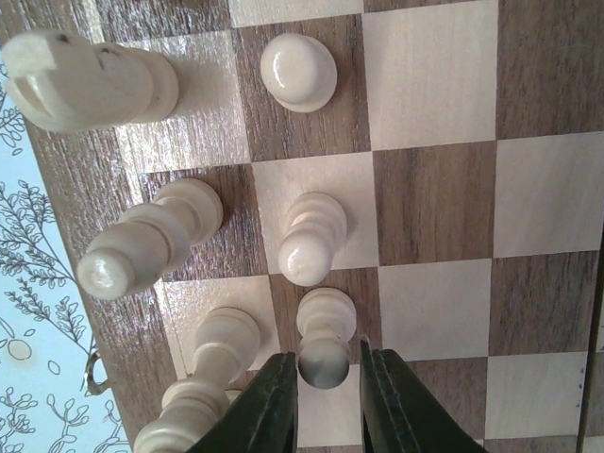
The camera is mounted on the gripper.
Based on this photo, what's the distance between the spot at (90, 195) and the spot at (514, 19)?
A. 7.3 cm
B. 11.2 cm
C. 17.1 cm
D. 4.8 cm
B
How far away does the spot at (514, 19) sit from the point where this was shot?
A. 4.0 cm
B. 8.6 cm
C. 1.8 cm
B
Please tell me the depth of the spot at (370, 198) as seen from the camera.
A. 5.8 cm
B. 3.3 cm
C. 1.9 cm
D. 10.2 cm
D
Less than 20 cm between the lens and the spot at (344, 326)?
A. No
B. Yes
B
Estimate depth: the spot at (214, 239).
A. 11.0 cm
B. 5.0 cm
A
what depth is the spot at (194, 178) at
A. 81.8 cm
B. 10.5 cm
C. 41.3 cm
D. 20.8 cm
B
